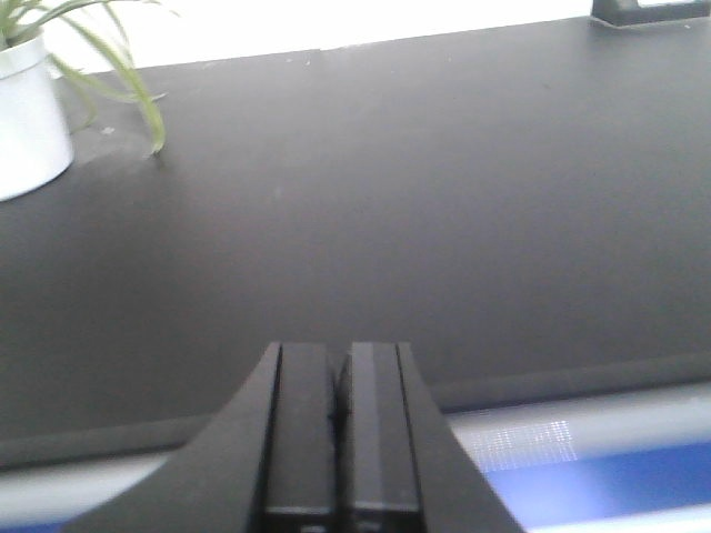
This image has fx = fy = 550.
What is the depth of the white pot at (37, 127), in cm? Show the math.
Actual size ≈ 14.2 cm
Edge pixels: (37, 36), (37, 188)
Size in the image = 188 − 36 = 152 px
Depth = focal length × actual size / size in the image = 550 × 14.2 / 152 = 51.4 cm
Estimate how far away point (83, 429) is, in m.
0.280
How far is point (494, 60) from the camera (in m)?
0.758
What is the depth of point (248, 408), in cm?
9.3
